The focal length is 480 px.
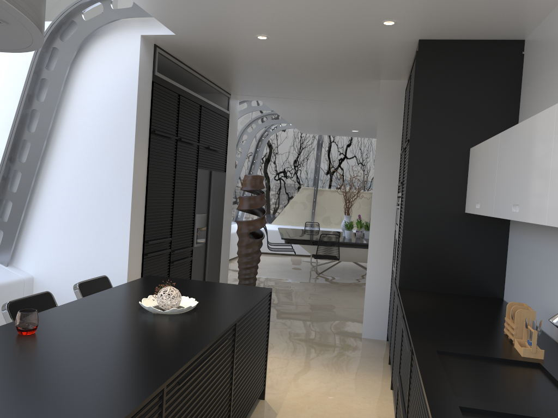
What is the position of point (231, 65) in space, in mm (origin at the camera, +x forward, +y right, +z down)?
(5171, -510, -1536)

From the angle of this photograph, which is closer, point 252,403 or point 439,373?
point 439,373

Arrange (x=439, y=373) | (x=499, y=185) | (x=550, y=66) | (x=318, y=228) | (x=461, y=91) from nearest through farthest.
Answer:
(x=439, y=373) < (x=499, y=185) < (x=550, y=66) < (x=461, y=91) < (x=318, y=228)

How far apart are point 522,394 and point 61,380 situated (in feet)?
5.85

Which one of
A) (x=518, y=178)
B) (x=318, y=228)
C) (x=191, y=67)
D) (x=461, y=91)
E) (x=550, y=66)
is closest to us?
(x=518, y=178)

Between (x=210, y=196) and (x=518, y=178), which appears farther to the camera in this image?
(x=210, y=196)

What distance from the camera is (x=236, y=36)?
4179mm

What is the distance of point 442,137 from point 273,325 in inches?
119

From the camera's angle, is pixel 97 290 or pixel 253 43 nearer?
pixel 97 290

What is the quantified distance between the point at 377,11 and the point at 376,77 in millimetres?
1908

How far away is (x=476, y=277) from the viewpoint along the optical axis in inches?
153

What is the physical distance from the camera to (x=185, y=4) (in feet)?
11.5

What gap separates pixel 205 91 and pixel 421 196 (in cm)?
378

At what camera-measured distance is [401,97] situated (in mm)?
5329

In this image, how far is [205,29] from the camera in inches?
159

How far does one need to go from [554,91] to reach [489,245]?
1.31 meters

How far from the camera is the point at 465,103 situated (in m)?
3.86

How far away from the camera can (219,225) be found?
6669mm

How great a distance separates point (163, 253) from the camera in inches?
199

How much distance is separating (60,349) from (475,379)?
1.78 meters

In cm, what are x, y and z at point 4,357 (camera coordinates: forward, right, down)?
(192, -109, 59)

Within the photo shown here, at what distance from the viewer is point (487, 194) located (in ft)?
10.4

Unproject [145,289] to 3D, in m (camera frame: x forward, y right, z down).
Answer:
(3.33, -0.92, 0.55)
